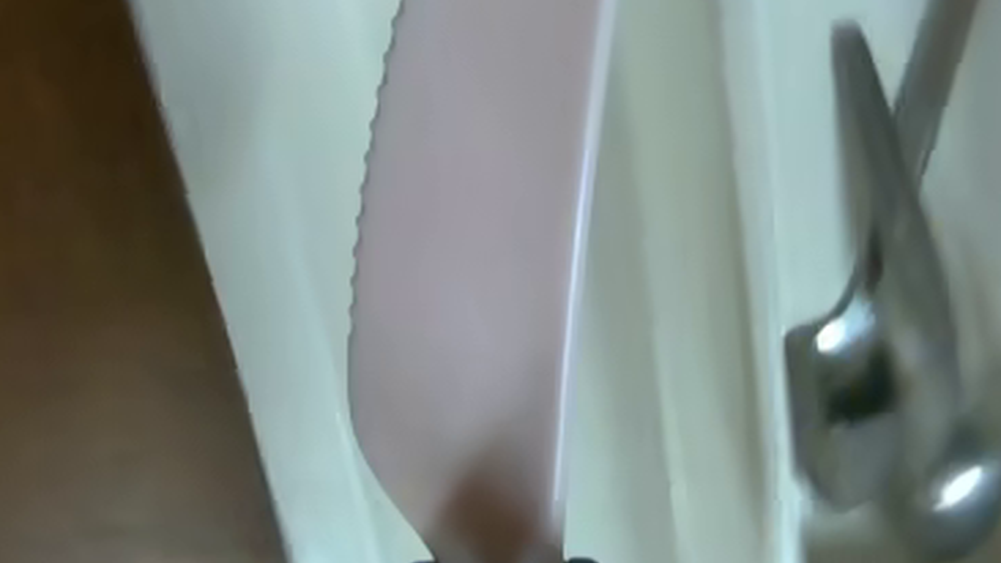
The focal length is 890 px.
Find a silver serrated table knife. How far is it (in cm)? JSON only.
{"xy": [469, 211], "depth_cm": 7.9}
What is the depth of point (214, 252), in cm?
15.3
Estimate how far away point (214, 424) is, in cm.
21.6
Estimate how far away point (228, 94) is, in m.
0.146
